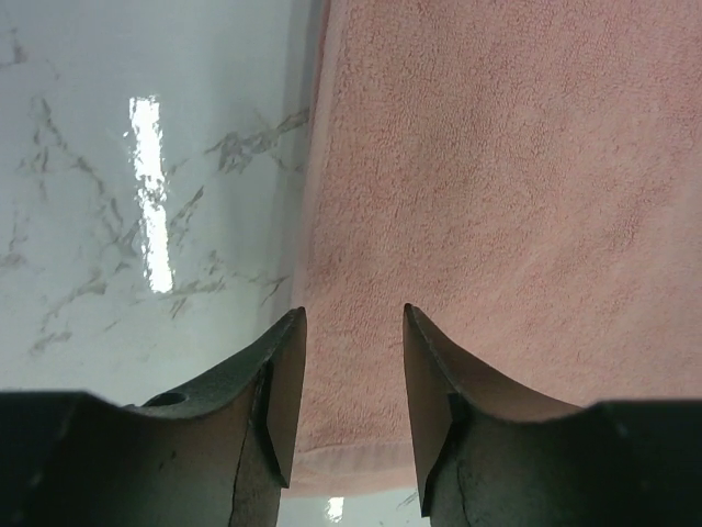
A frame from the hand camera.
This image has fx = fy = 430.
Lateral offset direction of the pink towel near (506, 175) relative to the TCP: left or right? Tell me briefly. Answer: I'd say right.
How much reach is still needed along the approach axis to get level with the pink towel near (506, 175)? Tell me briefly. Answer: 0.065 m.
